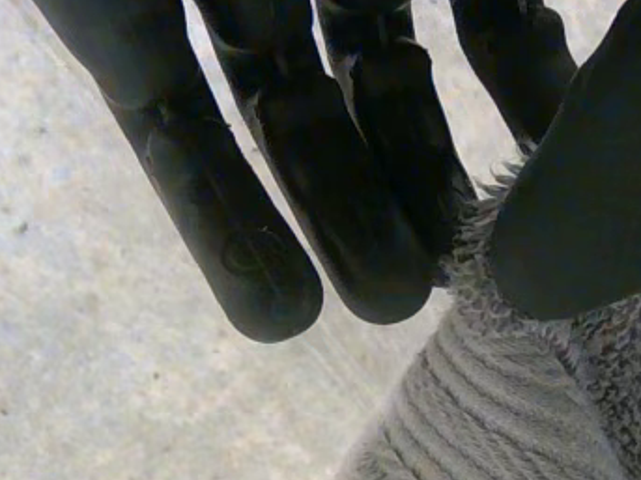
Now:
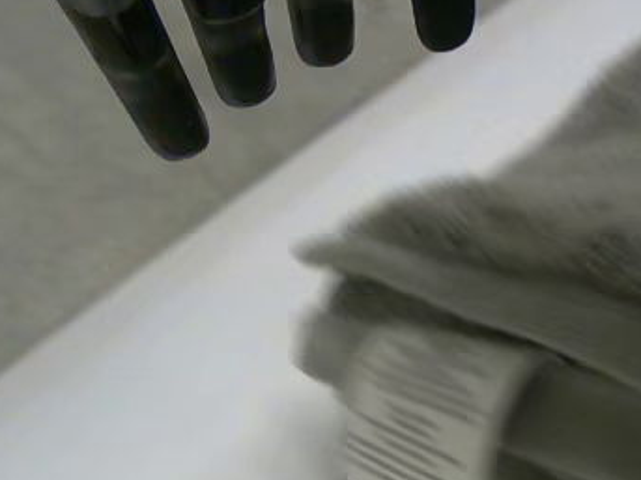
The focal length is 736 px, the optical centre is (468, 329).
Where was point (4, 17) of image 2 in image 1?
[302, 409]
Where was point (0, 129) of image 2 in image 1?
out of view
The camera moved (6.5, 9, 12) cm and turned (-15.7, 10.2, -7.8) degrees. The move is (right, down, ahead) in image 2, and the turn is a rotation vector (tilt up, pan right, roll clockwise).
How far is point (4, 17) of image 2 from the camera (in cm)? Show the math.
Same point in image 1: (302, 409)
Lens distortion: too large to triangulate
Depth: about 53.8 cm
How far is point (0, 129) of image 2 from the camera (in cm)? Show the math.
Same point in image 1: out of view, so can't triangulate
Depth: about 55.0 cm
